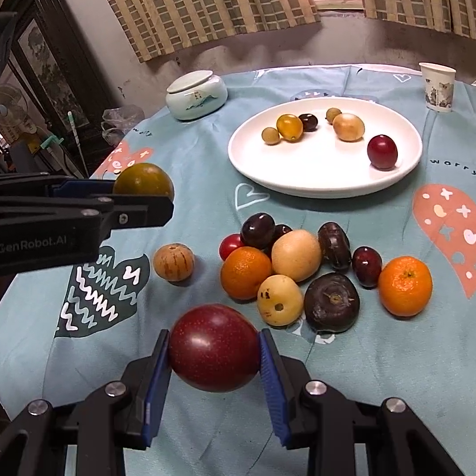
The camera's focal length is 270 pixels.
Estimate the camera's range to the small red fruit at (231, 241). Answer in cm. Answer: 25.2cm
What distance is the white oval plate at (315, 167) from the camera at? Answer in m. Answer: 0.300m
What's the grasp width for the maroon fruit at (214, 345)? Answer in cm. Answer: 3.6cm
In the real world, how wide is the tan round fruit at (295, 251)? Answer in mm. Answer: 42mm
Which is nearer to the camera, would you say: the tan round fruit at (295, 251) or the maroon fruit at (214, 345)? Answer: The maroon fruit
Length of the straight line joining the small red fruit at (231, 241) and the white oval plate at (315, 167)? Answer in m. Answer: 0.151m
